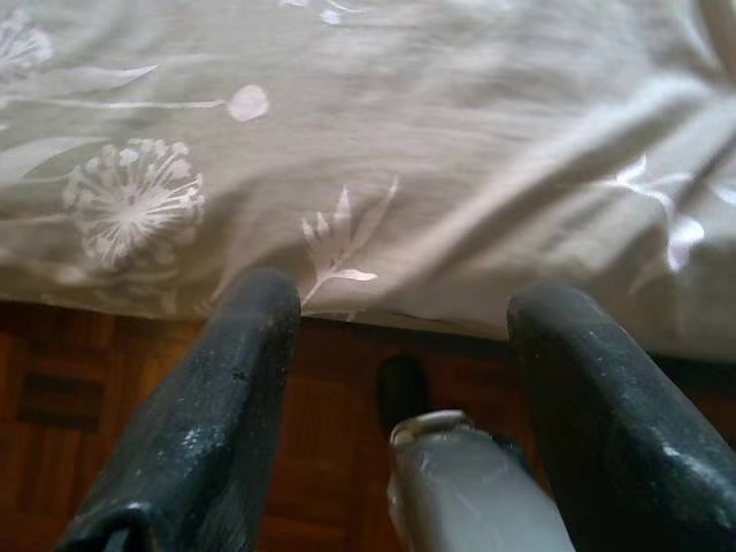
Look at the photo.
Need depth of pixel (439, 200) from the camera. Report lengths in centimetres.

25.2 centimetres.

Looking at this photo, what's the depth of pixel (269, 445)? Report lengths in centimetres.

7.7 centimetres or so.

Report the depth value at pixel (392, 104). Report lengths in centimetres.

It's roughly 25.3 centimetres from the lens.

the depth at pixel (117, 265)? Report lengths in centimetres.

Maybe 28.1 centimetres.

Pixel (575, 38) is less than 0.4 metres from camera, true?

yep

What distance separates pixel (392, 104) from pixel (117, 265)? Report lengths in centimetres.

Around 19.0 centimetres.

